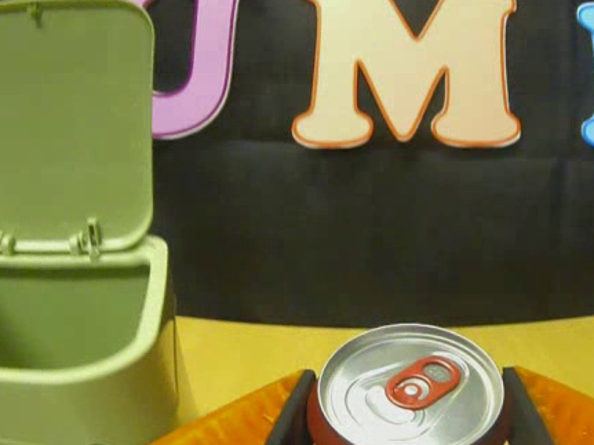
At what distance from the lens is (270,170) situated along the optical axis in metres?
0.65

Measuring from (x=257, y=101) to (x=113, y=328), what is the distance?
420mm

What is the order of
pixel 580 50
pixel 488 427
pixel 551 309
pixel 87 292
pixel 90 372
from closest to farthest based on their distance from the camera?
pixel 488 427
pixel 90 372
pixel 87 292
pixel 580 50
pixel 551 309

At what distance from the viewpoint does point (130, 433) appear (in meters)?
0.17

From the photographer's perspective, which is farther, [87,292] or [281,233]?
[281,233]

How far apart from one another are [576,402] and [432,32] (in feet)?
1.97

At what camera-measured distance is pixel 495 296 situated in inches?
26.36

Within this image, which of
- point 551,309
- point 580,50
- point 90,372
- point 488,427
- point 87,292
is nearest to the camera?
point 488,427

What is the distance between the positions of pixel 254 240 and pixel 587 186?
1.764 feet

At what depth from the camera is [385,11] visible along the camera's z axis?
1.825ft

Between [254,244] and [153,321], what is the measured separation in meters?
0.48

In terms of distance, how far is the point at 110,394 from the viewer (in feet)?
0.54

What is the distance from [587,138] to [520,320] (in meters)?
0.37

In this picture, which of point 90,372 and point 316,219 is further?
point 316,219

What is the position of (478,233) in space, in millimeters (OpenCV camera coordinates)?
(279, 23, 639)

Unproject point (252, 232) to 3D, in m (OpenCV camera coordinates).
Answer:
(-0.070, 0.018, 0.686)

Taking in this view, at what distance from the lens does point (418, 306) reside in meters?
0.69

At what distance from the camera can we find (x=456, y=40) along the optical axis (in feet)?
1.82

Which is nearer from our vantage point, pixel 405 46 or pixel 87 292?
pixel 87 292

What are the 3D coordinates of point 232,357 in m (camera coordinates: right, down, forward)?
(-0.103, 0.221, 0.615)

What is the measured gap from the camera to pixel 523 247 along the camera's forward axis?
63.4cm

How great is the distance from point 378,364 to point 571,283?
67.0cm

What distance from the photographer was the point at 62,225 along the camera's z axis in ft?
1.01
